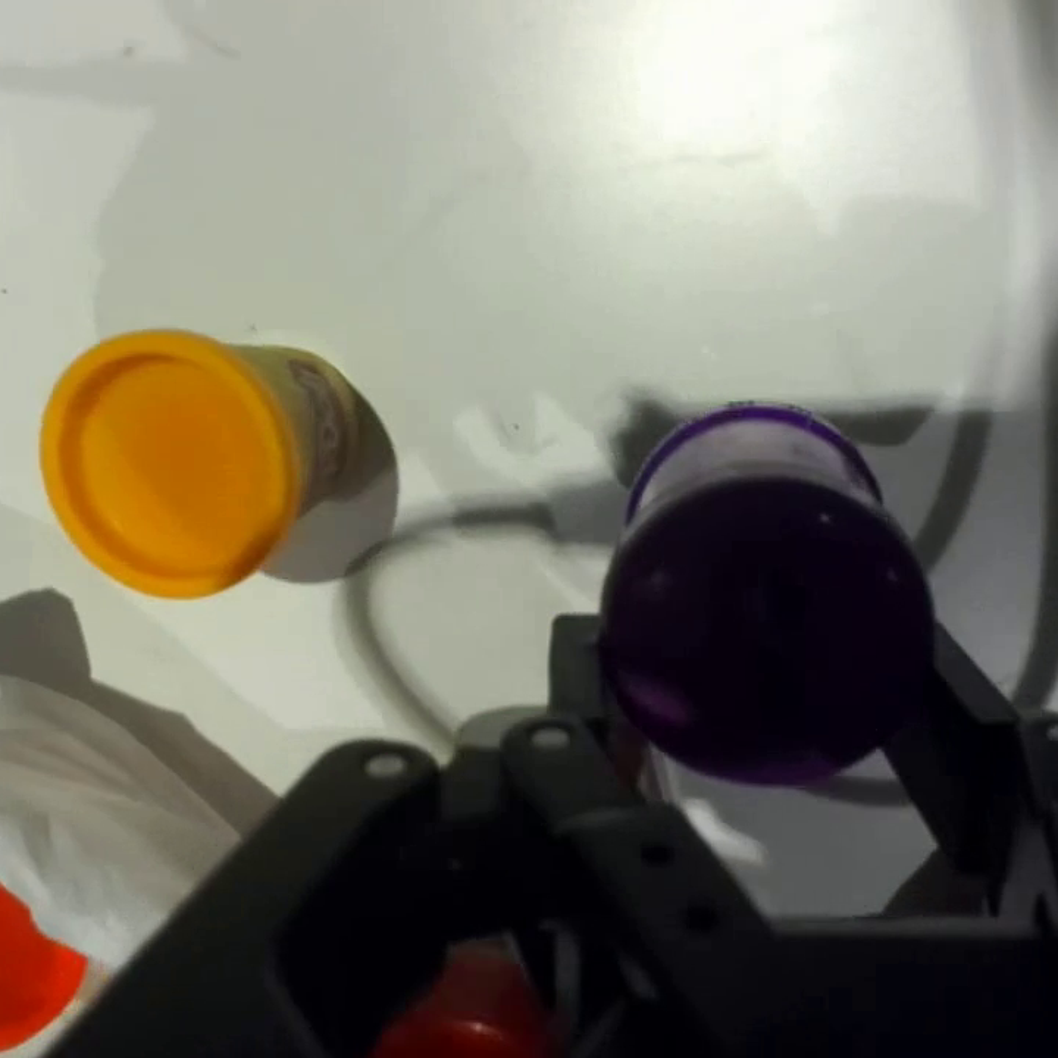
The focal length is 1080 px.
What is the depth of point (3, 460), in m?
0.275
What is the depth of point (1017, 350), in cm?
21.7
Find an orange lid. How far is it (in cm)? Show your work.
Location: (165, 445)
Endpoints: (83, 356), (254, 570)
Size in the image = √((254 − 83)² + (570 − 356)²) = 274 px
Physical size ≈ 5.0 cm
Distance = focal length × physical size ÷ size in the image = 1080 × 5.0 ÷ 274 = 19.7 cm
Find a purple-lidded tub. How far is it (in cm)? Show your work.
Location: (764, 607)
Endpoints: (603, 594), (929, 594)
Size in the image = 929 − 603 = 326 px
Physical size ≈ 4.3 cm
Distance = focal length × physical size ÷ size in the image = 1080 × 4.3 ÷ 326 = 14.2 cm
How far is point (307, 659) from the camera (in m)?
0.271
